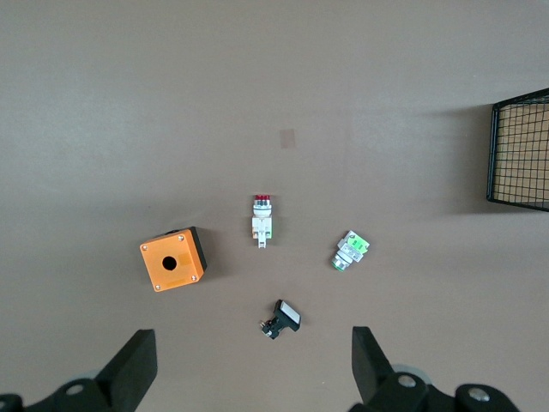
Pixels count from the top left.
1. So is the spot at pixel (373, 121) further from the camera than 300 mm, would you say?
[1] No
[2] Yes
2
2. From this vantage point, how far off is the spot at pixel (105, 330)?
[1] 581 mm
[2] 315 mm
1
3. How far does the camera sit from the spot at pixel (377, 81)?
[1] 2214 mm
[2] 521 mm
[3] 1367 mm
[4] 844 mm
2
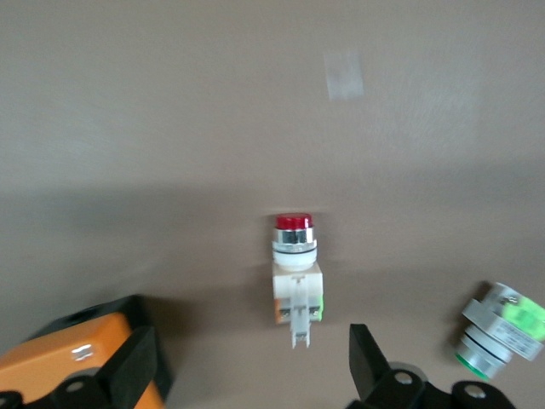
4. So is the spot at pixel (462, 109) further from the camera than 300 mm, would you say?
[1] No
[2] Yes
1
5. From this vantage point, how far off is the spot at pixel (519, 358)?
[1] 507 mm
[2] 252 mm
2
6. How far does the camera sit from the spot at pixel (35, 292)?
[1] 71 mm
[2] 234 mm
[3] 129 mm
2
